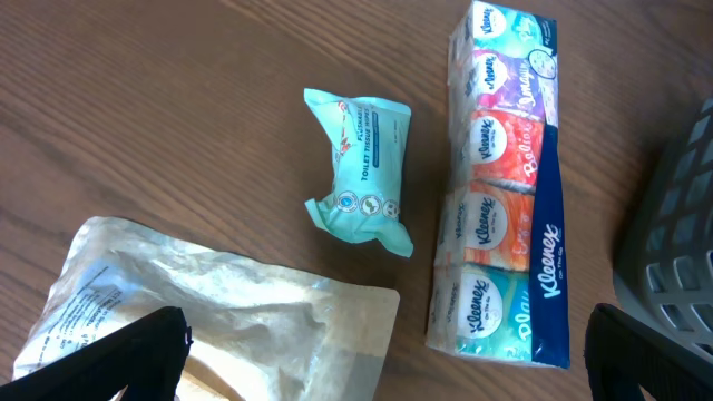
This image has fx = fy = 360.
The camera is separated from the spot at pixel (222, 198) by 10.7 inches.
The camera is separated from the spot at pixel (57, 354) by 7.3 inches.
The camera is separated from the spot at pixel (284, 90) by 12.1 inches.
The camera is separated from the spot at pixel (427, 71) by 12.8 inches.
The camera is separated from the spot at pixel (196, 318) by 8.5 inches.
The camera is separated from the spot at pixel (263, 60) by 12.4 inches.
